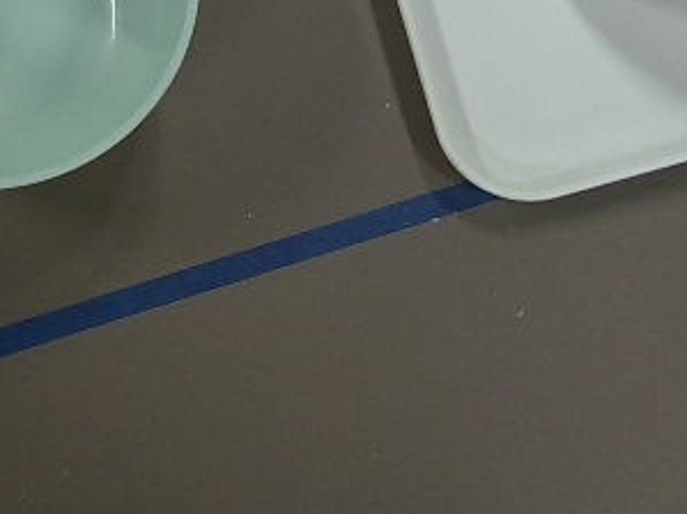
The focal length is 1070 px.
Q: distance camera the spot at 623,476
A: The depth is 39.9 centimetres.
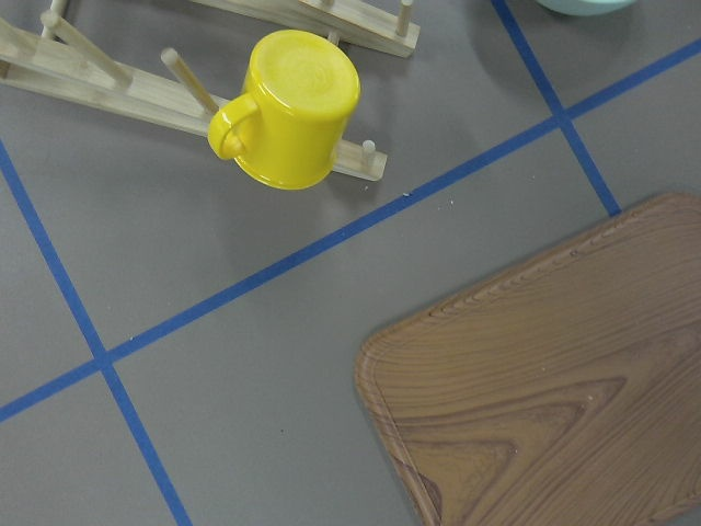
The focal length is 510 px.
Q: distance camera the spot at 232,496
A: The depth is 38.3 centimetres.
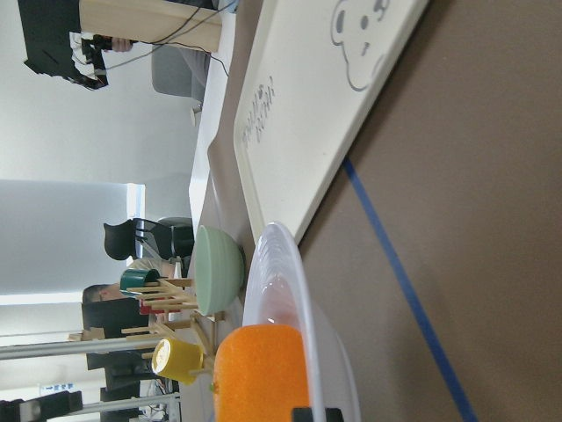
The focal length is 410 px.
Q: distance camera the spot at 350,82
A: The depth is 33.1 centimetres.
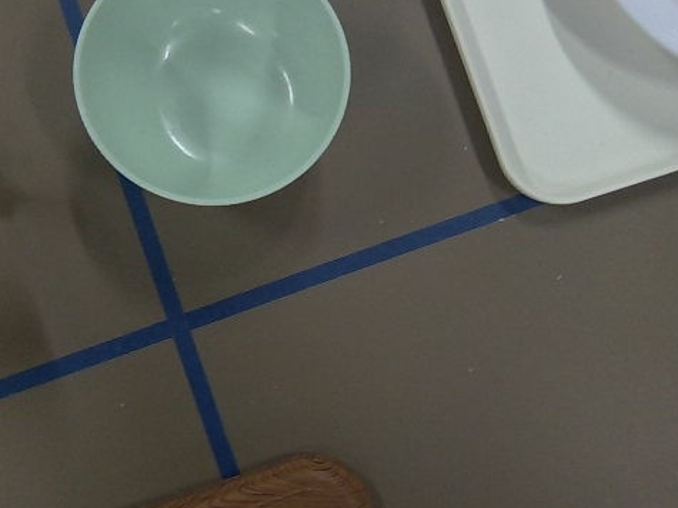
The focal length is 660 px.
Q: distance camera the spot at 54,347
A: The depth is 35.6 centimetres.
